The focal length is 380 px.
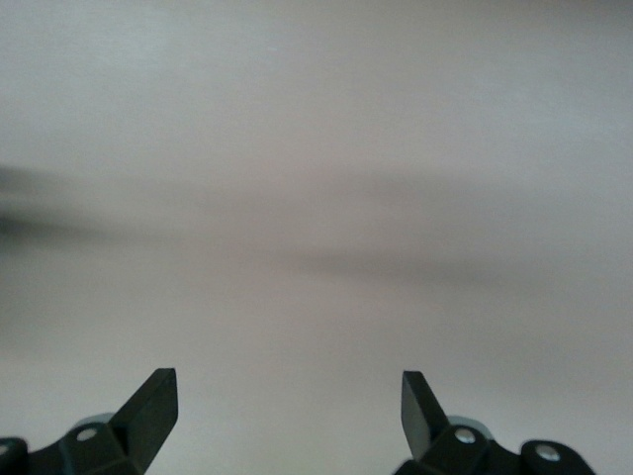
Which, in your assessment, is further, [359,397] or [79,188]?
[359,397]

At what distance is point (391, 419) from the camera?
1.904 feet

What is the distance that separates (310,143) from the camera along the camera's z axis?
440 mm

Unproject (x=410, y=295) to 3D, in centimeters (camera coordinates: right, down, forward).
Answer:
(12.2, 7.5, 51.0)

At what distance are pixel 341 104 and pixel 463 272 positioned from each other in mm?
265

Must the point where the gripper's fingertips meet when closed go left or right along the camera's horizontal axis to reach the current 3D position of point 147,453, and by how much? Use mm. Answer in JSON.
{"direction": "left", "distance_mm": 45}

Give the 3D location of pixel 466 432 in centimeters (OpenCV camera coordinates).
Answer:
(4.0, 5.3, 10.3)

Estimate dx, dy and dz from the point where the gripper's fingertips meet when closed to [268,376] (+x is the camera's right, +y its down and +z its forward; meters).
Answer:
(-0.061, 0.137, 0.383)

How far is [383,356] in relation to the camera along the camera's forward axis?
541mm

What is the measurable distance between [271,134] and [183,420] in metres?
0.438

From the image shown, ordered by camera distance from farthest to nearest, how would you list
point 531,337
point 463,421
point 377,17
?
point 463,421, point 531,337, point 377,17

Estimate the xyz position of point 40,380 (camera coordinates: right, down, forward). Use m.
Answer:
(-0.395, 0.200, 0.537)

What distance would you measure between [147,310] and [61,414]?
0.751ft

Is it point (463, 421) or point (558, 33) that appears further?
point (463, 421)

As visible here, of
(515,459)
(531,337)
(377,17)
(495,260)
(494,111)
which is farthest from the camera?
(531,337)

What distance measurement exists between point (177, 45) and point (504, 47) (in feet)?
1.149

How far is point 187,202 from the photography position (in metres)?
0.458

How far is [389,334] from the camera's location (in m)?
0.530

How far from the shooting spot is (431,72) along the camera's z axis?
417 mm

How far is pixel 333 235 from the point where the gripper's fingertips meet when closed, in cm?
32.2

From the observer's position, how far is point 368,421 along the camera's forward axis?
58.1cm

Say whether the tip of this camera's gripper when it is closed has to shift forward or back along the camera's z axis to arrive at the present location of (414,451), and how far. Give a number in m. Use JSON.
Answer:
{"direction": "back", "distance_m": 0.036}

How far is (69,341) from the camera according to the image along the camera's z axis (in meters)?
0.517

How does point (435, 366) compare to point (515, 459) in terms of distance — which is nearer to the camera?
point (515, 459)

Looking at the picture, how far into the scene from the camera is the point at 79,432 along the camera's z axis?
10.4cm

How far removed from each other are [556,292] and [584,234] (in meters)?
0.086

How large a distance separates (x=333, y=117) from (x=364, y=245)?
16.0cm
